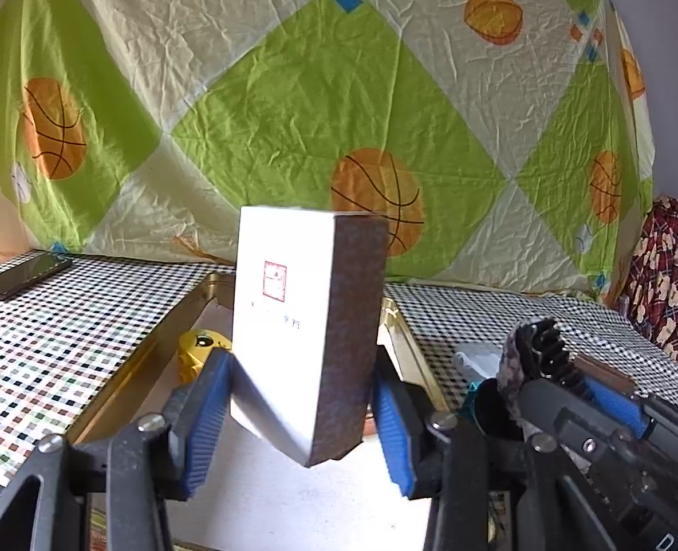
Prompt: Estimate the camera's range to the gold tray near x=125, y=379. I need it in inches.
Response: 7.0 in

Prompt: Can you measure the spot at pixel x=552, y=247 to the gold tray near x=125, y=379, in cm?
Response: 71.3 cm

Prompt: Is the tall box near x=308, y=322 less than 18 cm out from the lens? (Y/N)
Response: Y

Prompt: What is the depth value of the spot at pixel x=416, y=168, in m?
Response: 0.502 m

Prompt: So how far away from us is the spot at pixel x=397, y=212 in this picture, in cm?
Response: 51.8 cm

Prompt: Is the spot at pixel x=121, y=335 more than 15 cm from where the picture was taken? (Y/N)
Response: Y

